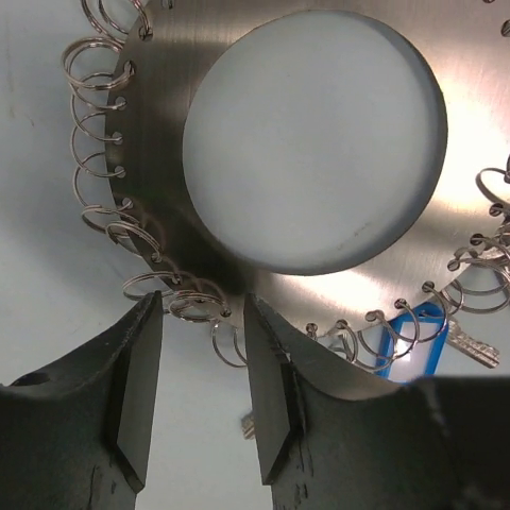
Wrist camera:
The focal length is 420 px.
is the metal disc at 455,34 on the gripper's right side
yes
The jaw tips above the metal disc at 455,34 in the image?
no
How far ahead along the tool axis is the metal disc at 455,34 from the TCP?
56 mm
